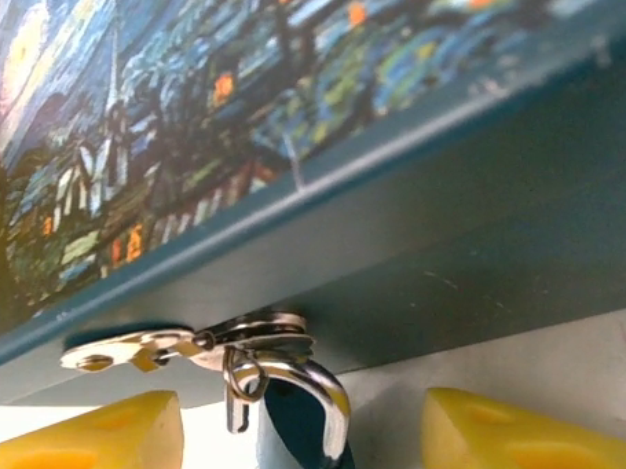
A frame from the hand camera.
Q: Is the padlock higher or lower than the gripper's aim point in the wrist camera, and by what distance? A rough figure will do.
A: down by 5mm
